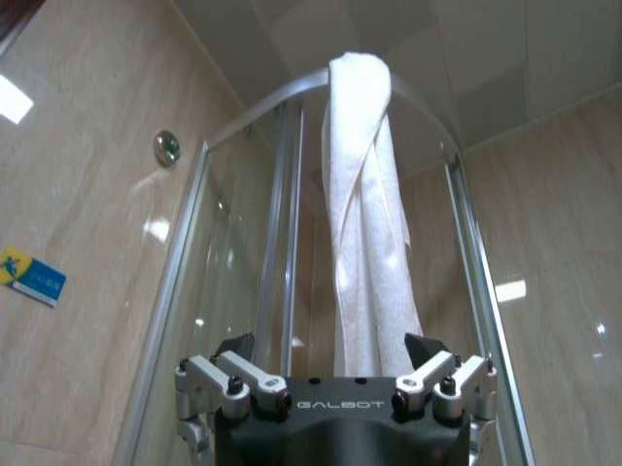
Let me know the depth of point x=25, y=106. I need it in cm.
74.0 centimeters, roughly.
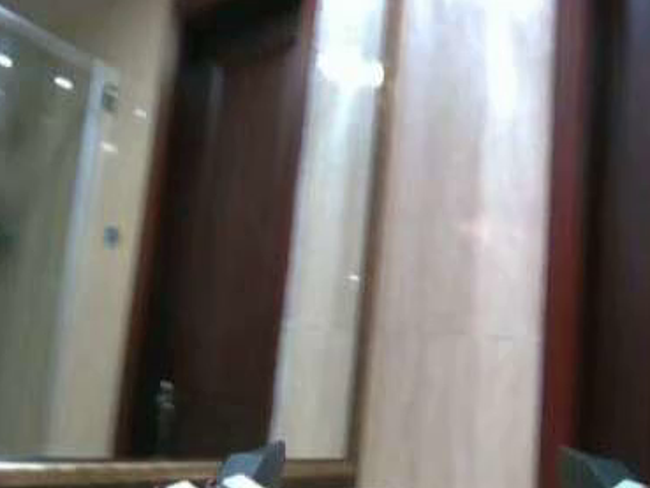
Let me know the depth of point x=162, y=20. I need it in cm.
207.2 centimeters, roughly.
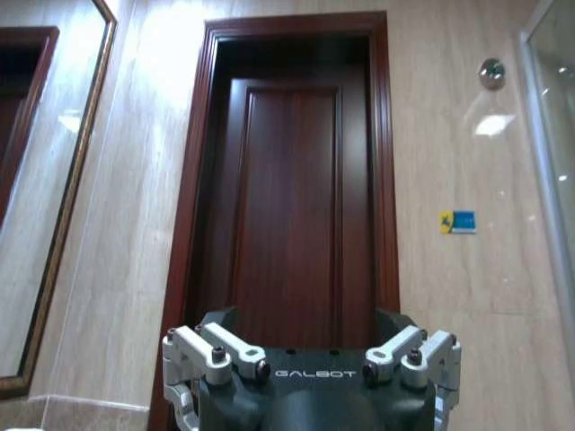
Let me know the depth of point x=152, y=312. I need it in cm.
97.9 centimeters, roughly.
